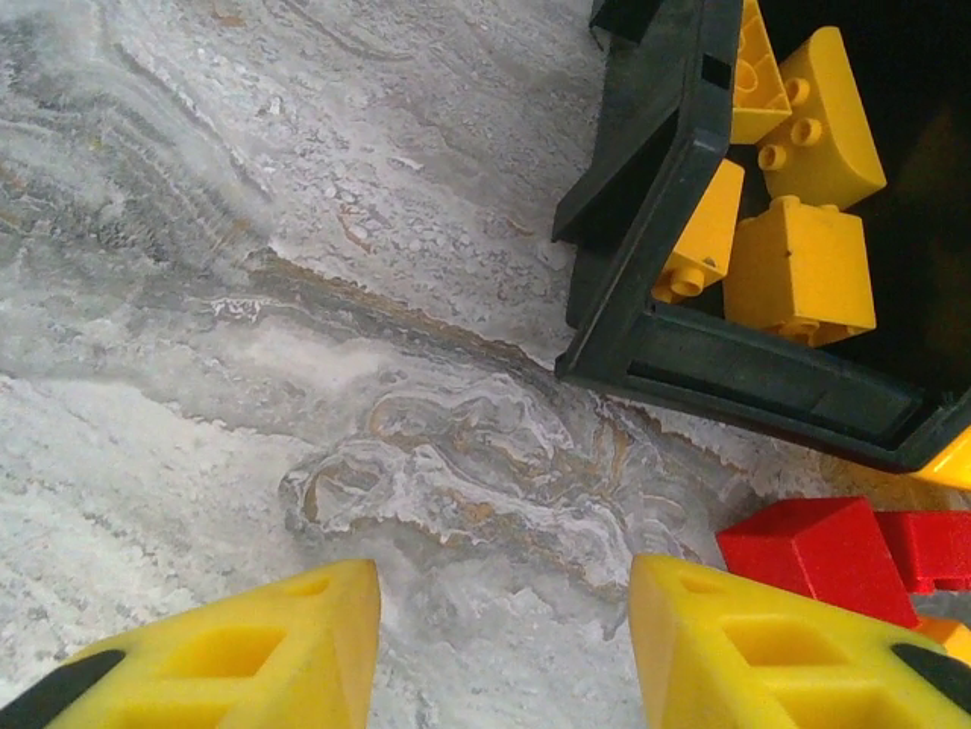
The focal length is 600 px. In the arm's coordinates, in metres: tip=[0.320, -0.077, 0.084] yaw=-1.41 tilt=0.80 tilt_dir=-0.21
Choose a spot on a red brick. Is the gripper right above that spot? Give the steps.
Red brick: at (821, 555)
Going straight down, the gripper lands at: (410, 569)
Gap right in the picture ≈ 0.107 m
Gap up in the picture ≈ 0.003 m
Picture right, in the arm's axes = (cos(yaw), sin(yaw)) = (cos(-1.41), sin(-1.41)) = (0.160, -0.987)
Picture up, in the arm's axes = (-sin(yaw), cos(yaw)) = (0.987, 0.160)
Move = gap right × picture right + gap up × picture up = 0.107 × (0.160, -0.987) + 0.003 × (0.987, 0.160) = (0.020, -0.105) m
New position = tip + move = (0.320, -0.077) + (0.020, -0.105) = (0.340, -0.182) m
Length of the move = √(0.020² + (-0.105)²) = 0.107 m
Lined up (within 0.02 m)? 0.107 ≥ 0.02, so no
